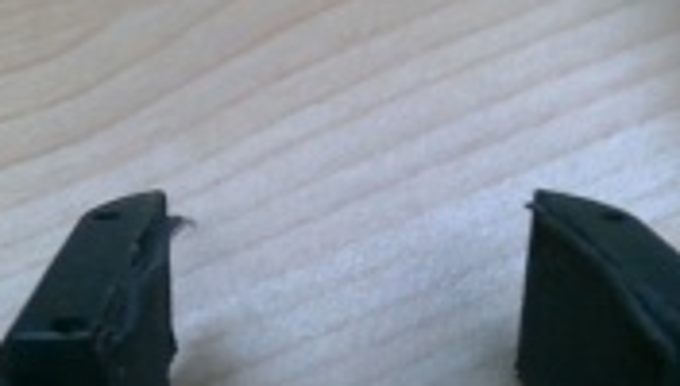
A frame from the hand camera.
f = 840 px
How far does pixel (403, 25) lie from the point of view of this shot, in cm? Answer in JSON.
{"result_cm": 14.1}

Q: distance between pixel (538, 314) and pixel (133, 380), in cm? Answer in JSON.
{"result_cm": 4.3}

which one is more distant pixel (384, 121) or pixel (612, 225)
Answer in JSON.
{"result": "pixel (384, 121)"}

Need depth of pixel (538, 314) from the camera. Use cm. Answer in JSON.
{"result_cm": 9.1}

